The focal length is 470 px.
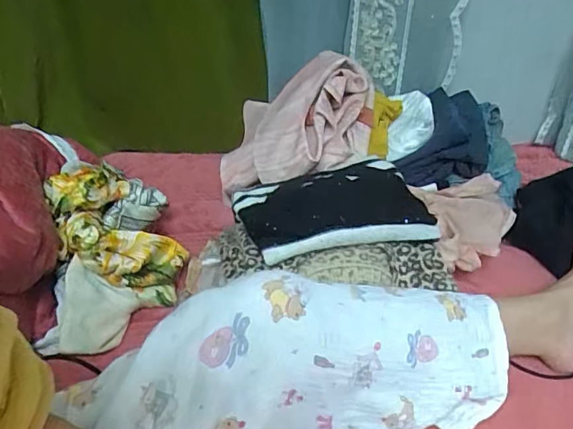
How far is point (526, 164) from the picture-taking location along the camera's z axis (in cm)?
92.0

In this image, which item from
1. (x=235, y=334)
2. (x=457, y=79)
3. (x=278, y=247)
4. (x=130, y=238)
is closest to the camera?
(x=235, y=334)

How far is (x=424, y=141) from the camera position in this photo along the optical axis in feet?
2.457

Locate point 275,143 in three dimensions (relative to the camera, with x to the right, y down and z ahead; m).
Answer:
(-0.017, -0.115, 0.767)

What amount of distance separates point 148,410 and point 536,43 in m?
0.906

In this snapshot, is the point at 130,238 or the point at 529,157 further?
the point at 529,157

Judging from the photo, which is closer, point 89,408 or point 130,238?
point 89,408

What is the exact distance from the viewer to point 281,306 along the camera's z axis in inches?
15.51

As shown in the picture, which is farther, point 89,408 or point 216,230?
point 216,230

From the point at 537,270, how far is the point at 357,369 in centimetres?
38.7

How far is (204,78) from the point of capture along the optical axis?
40.80 inches

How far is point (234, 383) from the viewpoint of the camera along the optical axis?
371 mm

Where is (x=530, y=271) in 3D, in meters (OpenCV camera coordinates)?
(0.357, 0.084, 0.661)

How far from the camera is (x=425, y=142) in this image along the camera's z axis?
29.44 inches

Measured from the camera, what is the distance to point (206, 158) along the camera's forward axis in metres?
0.946

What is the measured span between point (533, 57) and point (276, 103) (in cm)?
52.2

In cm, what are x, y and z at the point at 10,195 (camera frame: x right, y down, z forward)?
(-34.4, -2.3, 60.9)

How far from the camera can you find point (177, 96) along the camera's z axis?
1.095m

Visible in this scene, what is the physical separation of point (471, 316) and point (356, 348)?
0.545 feet

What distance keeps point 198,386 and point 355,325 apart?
148 mm

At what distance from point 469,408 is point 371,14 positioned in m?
0.651

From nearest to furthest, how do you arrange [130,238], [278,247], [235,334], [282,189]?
[235,334] < [278,247] < [282,189] < [130,238]

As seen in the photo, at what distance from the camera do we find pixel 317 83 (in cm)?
77.5
